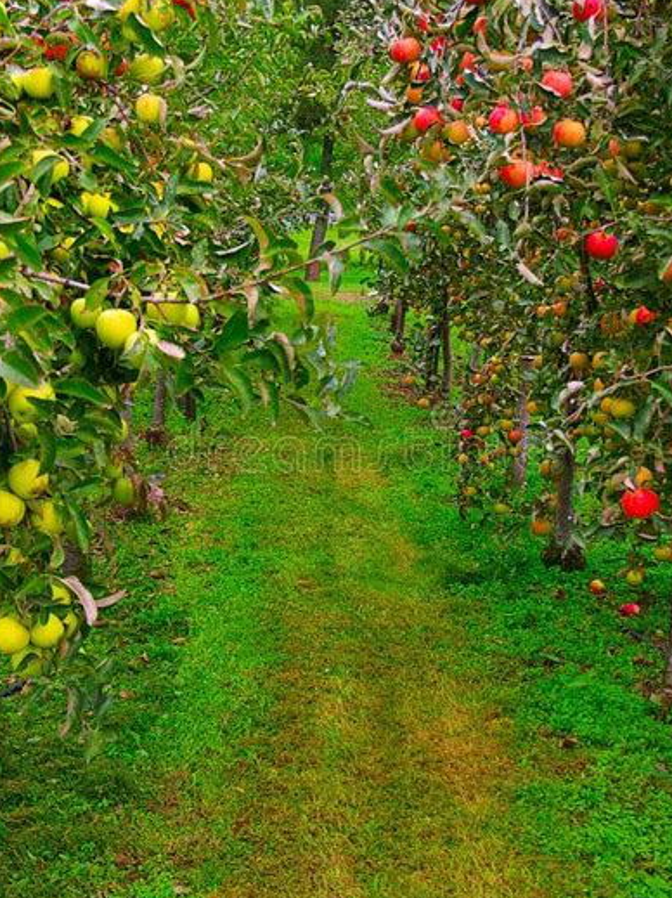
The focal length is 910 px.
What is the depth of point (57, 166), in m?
1.994
